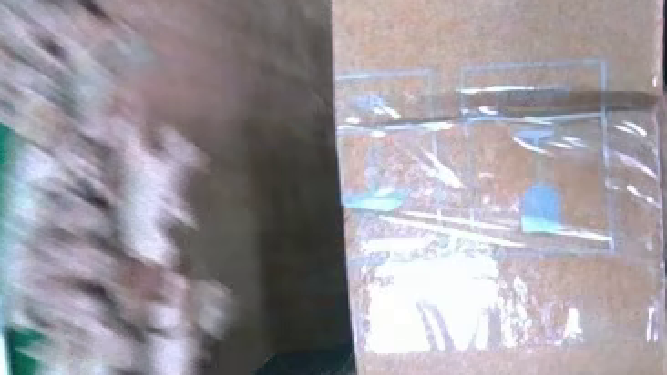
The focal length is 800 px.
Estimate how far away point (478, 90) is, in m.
0.132
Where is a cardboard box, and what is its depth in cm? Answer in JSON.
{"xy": [509, 315], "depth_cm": 13.5}
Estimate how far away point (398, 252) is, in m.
0.137
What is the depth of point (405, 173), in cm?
13.5
